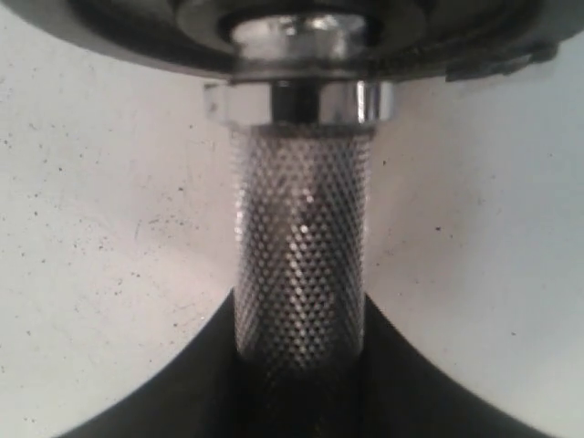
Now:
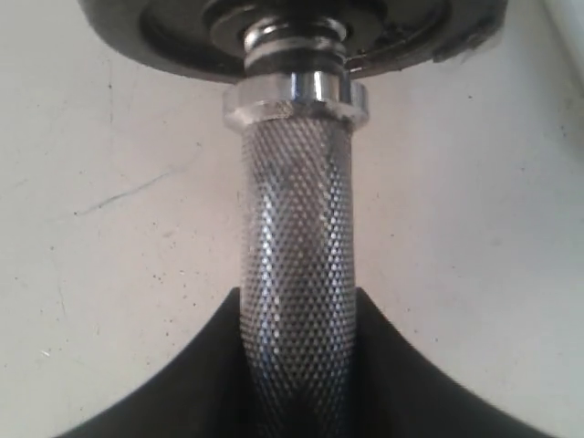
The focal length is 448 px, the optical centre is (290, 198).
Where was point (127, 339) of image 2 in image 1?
out of view
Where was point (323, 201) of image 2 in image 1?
moved
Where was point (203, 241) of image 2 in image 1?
[49, 80]
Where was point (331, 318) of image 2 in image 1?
moved
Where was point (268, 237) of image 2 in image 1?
moved
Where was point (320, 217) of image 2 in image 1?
moved
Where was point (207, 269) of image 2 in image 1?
[63, 119]
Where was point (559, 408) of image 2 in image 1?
[561, 227]
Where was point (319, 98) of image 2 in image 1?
moved
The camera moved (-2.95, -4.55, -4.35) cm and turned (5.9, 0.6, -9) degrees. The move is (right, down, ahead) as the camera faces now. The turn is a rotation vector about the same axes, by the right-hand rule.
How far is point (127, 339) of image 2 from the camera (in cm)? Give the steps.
In image 1: out of view, so can't triangulate
Estimated depth ≈ 17.4 cm
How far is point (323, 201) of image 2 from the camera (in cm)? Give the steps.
In image 1: it moved, so can't triangulate
Estimated depth ≈ 8.5 cm
